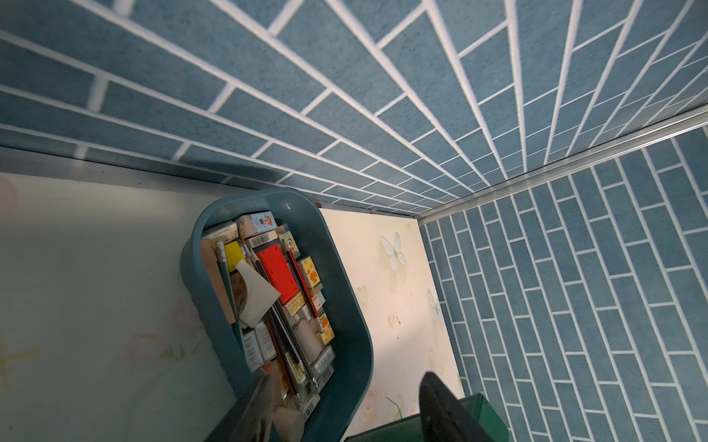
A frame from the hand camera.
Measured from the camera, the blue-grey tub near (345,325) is 34.2 cm away.
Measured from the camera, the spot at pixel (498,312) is 69.3 cm away.
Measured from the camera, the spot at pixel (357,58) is 17.9 cm away.
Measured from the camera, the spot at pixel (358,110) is 23.4 cm away.
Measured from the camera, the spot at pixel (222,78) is 16.6 cm away.
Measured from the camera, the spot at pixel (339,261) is 32.4 cm away.
